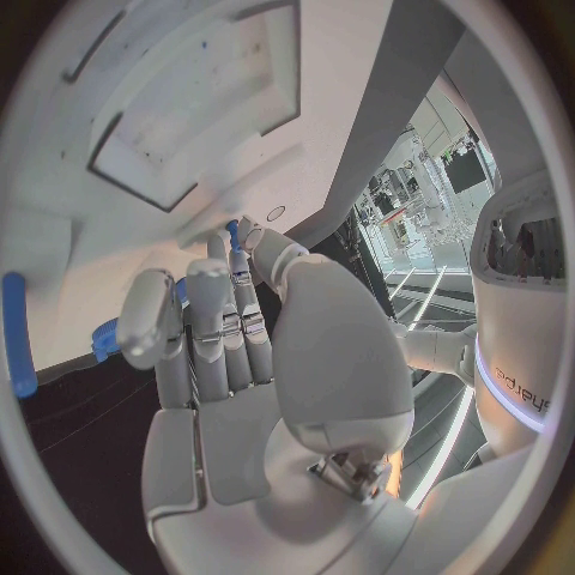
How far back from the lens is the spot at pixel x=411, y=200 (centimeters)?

211 cm or so.

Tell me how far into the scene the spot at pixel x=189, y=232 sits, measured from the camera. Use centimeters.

11 cm or so.

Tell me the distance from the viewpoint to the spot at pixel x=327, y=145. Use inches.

Close to 4 in.

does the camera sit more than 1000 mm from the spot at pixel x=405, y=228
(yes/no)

yes

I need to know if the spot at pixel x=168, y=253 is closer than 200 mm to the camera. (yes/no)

yes

